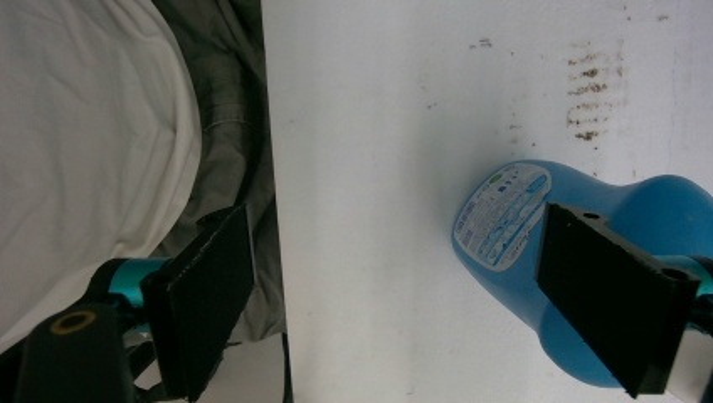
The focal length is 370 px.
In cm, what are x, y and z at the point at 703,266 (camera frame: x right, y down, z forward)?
(7.3, 1.4, 7.6)

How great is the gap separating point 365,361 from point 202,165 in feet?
0.741

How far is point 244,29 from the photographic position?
1.083 feet

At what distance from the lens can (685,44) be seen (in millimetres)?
263

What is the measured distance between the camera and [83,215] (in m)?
0.237

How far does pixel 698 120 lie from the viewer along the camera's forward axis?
269 millimetres

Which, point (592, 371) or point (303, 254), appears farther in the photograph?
point (303, 254)

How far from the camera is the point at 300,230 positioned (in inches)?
11.62

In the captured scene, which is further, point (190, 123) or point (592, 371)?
point (190, 123)

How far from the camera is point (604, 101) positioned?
0.270 metres

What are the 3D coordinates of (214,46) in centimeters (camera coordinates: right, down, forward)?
(-12.9, -14.1, 33.0)

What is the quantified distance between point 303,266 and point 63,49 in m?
0.215

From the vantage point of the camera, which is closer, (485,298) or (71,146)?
(71,146)

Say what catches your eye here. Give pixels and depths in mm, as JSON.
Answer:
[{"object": "bottle", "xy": [505, 219], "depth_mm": 202}]

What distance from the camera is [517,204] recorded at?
0.201 meters

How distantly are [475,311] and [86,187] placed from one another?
0.296m

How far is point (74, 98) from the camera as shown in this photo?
0.743 feet

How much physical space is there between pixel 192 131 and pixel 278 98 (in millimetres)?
87
